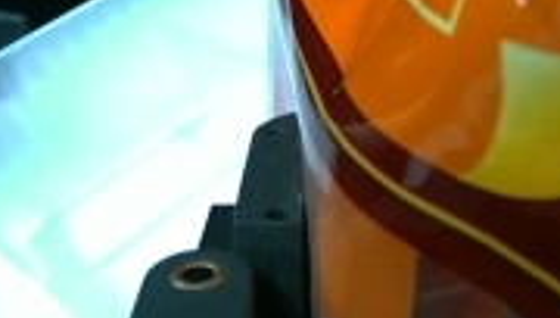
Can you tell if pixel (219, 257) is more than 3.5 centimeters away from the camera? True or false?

True

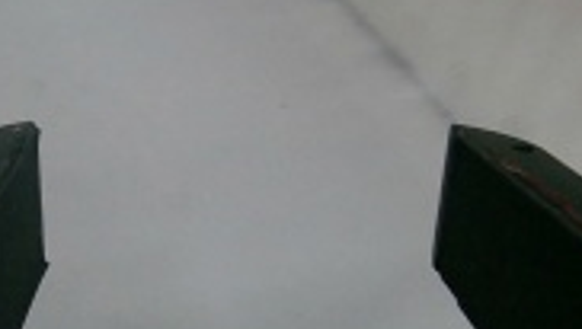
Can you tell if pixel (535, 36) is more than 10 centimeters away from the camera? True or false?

True

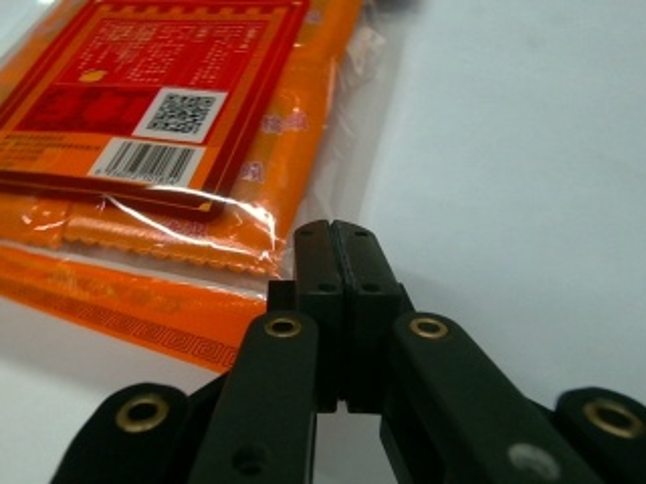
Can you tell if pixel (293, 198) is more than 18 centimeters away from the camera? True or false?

False

